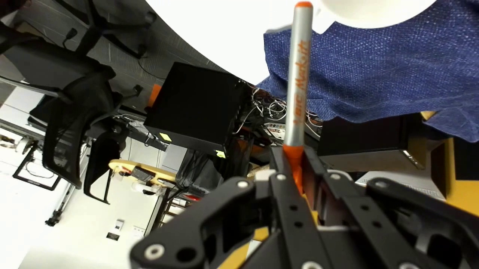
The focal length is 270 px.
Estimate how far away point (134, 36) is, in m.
1.824
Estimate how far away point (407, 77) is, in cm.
36.6
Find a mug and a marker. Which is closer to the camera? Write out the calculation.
Mug: at (377, 11), depth ≈ 22.8 cm
Marker: at (299, 75), depth ≈ 15.2 cm
Depths: 15.2 < 22.8
Closer to the camera: marker
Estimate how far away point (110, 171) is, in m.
2.607
